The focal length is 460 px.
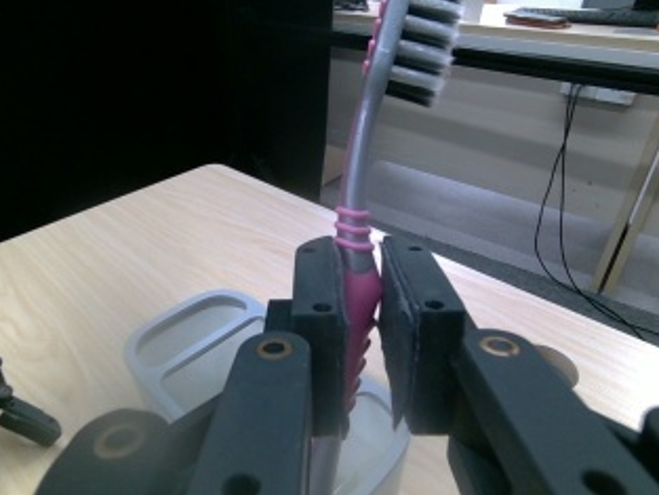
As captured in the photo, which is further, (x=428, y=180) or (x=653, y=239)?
(x=428, y=180)

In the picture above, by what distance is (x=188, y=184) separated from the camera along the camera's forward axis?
2.194 ft

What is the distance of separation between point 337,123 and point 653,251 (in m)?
1.192

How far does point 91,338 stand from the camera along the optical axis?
0.405 m

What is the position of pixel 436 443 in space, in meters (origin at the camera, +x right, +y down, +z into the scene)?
(0.074, 0.136, 0.318)

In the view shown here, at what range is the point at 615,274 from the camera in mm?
1460

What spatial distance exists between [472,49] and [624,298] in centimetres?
100.7

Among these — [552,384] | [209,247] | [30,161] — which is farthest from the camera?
[30,161]

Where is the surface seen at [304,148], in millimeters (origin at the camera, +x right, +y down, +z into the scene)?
(-85, -329, 1523)

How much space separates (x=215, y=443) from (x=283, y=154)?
1549mm

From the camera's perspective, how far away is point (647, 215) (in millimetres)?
1309

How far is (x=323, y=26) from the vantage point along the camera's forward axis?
4.172ft

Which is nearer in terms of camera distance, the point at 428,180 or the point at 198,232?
the point at 198,232

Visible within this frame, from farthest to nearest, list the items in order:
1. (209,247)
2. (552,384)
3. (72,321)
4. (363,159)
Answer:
(209,247) > (72,321) > (363,159) > (552,384)

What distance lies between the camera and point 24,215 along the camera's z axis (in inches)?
39.07

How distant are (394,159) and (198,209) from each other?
1289mm

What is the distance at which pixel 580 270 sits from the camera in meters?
1.535

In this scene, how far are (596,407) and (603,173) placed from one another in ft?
3.940

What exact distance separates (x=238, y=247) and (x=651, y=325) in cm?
142.9

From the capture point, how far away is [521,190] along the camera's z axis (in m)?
1.520

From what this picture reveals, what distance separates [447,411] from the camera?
8.0 centimetres

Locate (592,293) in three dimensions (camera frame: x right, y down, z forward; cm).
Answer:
(87.3, 15.4, 153.6)
